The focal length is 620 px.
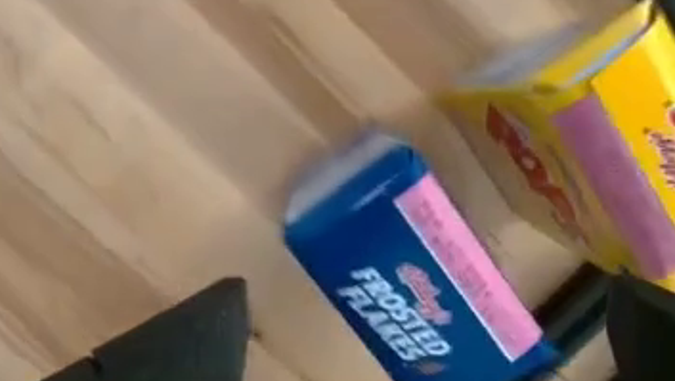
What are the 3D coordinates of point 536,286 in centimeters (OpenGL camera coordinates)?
(9.3, -4.5, -28.4)

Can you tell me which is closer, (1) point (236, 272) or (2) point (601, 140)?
(2) point (601, 140)

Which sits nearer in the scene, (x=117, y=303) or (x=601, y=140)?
(x=601, y=140)

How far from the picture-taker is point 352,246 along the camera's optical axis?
155mm

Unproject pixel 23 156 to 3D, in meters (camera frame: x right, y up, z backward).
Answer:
(-0.133, 0.015, -0.272)

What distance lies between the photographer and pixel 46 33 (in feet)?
0.868

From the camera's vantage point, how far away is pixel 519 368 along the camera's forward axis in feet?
0.525

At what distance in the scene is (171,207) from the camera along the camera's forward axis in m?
0.276

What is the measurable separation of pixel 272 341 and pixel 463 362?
143 mm

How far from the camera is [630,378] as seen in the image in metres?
0.097

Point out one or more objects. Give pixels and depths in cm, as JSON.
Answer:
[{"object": "yellow box", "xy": [620, 156], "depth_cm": 15.2}]

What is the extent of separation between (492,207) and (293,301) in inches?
3.93

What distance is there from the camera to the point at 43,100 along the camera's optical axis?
0.268 m

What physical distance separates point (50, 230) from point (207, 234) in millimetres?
67

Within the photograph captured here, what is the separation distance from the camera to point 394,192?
15.3 centimetres

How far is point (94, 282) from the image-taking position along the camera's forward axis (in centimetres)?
28.0

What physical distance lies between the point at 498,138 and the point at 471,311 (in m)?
0.080

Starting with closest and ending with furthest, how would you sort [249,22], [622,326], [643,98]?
[622,326], [643,98], [249,22]
